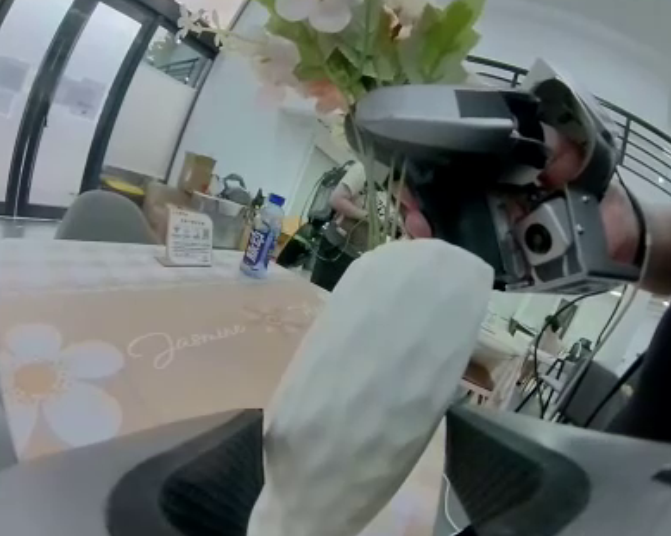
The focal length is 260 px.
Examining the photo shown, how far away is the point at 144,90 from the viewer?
2.42 meters

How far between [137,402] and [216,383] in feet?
0.28

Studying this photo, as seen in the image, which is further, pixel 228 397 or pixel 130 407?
pixel 228 397

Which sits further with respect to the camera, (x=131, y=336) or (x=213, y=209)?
(x=213, y=209)

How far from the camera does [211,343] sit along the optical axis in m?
0.32

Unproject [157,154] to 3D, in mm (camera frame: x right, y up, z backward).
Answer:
(-2324, 1491, -2930)

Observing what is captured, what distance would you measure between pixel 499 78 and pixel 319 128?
325.6cm

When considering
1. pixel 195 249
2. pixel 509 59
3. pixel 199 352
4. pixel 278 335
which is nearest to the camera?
pixel 199 352

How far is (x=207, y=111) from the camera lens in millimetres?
3018

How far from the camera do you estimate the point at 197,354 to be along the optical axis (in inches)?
11.43

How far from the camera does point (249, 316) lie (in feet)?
1.45

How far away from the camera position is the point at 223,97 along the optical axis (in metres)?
3.07

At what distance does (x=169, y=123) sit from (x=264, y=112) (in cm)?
141.3

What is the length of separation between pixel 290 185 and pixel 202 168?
2143 mm

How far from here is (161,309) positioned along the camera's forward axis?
344 mm

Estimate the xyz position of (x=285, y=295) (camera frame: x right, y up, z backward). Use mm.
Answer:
(-119, -65, -608)

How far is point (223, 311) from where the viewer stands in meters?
0.42
